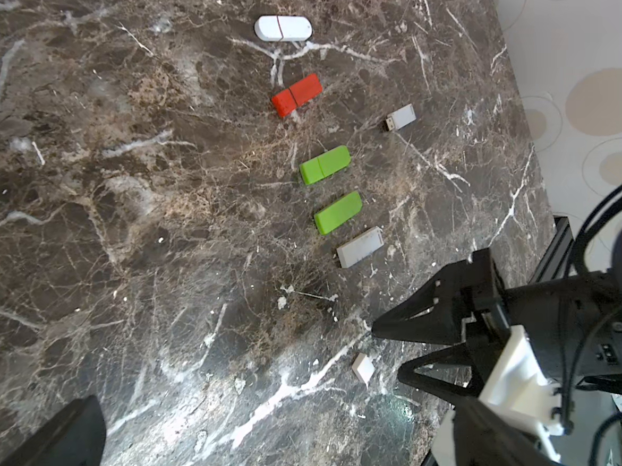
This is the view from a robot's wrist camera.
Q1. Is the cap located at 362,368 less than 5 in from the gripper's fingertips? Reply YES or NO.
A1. NO.

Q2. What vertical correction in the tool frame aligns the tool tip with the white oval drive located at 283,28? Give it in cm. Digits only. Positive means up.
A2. 8.4

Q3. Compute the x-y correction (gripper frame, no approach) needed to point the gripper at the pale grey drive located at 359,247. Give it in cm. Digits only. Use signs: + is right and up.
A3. (7.9, -8.5)

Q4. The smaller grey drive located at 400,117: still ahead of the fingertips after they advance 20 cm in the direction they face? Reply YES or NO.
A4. YES.

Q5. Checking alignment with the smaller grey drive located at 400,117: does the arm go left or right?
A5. right

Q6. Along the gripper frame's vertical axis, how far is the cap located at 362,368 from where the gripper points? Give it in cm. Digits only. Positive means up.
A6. -16.5

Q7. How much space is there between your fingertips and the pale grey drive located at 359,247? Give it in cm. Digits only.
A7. 24.8

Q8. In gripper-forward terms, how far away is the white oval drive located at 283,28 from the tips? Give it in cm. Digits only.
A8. 27.5

